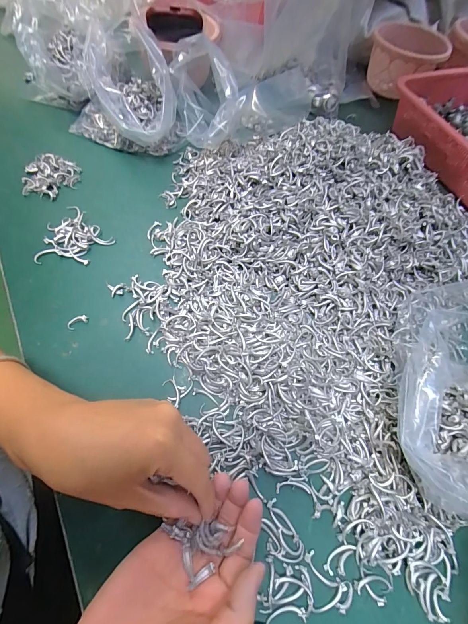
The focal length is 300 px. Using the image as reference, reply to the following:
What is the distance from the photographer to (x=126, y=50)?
454 mm

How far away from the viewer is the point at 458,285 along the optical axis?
0.368 m

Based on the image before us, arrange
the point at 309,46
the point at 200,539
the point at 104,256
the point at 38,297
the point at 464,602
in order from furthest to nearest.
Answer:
1. the point at 309,46
2. the point at 104,256
3. the point at 38,297
4. the point at 464,602
5. the point at 200,539

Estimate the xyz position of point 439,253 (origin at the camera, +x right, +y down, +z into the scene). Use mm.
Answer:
(254, -73, 370)

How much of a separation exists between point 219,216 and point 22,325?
26.2 cm

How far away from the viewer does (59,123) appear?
19.25 inches

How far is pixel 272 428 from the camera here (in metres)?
0.283

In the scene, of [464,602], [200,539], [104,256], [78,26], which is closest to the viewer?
[200,539]

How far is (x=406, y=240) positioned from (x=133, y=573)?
1.340 ft

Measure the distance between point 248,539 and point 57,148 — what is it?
56.0 centimetres

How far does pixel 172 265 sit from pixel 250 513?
271mm

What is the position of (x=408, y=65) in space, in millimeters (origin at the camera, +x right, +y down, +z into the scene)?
(314, -442, 537)

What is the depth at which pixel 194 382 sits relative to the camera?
0.302m

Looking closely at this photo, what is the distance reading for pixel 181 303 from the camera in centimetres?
34.4

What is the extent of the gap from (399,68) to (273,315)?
1.816 feet

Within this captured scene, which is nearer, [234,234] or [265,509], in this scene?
[265,509]

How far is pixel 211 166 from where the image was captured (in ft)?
1.426

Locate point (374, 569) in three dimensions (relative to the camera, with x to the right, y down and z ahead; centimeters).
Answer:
(11.3, 20.8, 24.1)

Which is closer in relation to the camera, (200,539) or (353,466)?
(200,539)

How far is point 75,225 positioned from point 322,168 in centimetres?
33.1

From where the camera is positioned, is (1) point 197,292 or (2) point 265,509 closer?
(2) point 265,509

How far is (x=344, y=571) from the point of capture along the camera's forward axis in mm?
239

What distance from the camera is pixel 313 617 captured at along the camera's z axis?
8.85 inches
